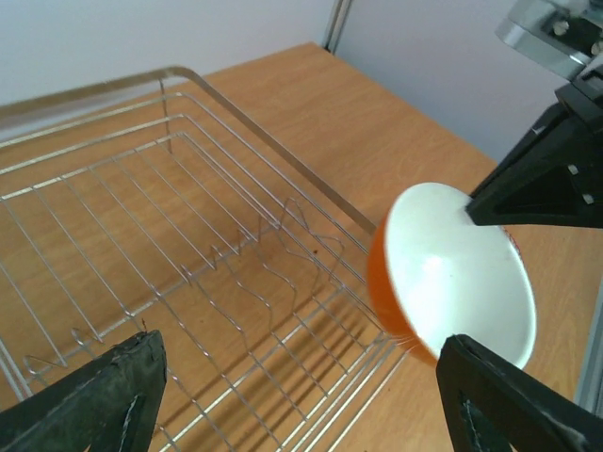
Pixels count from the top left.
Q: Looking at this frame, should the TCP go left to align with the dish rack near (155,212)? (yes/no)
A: yes
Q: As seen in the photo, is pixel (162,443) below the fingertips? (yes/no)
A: yes
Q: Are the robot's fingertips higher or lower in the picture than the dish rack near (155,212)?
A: lower
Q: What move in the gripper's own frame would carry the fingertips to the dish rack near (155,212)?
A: left by 17.7 centimetres, down by 10.9 centimetres and forward by 32.9 centimetres
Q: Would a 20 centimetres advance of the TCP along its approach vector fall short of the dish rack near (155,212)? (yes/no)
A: yes
